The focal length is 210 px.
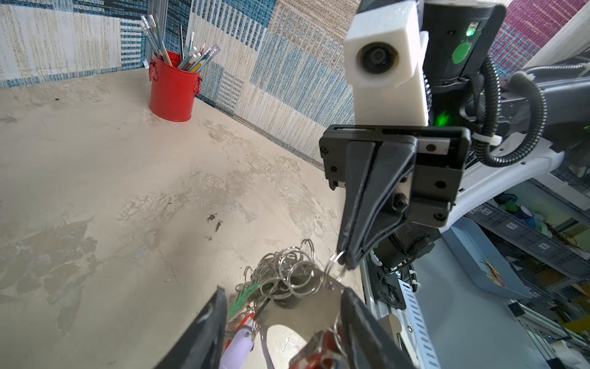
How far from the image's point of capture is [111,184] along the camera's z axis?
1.020 feet

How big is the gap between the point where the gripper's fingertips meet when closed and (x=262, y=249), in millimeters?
268

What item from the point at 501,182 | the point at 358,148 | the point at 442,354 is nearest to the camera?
the point at 358,148

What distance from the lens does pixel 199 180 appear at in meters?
0.396

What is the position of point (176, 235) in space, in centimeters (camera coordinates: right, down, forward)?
(-15.5, 7.8, 30.1)

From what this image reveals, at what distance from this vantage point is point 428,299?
1.499 feet

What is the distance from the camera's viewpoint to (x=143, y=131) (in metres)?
0.423

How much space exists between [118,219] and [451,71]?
1.326 feet

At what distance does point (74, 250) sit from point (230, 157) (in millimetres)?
309

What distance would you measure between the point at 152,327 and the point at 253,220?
204 mm

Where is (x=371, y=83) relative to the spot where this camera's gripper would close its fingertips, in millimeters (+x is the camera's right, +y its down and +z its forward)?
(55, -105, 32)

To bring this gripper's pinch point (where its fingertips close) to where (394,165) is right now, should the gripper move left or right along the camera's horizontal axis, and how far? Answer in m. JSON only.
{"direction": "right", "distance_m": 0.072}

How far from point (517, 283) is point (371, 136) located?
874 millimetres

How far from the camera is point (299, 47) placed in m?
0.570

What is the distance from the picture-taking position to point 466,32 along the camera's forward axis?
0.155 meters

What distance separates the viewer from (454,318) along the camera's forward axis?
1.480ft

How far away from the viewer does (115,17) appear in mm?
498

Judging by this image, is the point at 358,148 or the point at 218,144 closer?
the point at 358,148

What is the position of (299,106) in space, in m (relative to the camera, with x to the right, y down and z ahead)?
(0.051, -0.210, 0.649)

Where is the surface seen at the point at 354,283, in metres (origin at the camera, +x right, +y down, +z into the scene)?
(0.136, 0.189, 0.393)

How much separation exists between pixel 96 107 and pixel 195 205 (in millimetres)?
288

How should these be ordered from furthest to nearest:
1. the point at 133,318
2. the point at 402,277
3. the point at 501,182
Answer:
the point at 402,277, the point at 501,182, the point at 133,318

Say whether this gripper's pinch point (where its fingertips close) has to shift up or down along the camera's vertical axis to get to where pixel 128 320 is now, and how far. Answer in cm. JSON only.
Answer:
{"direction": "down", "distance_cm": 8.9}

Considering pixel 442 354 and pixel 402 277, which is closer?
pixel 442 354

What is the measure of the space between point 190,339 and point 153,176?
1.169ft

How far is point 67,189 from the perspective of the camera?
27.8 centimetres

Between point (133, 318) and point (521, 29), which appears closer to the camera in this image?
point (133, 318)
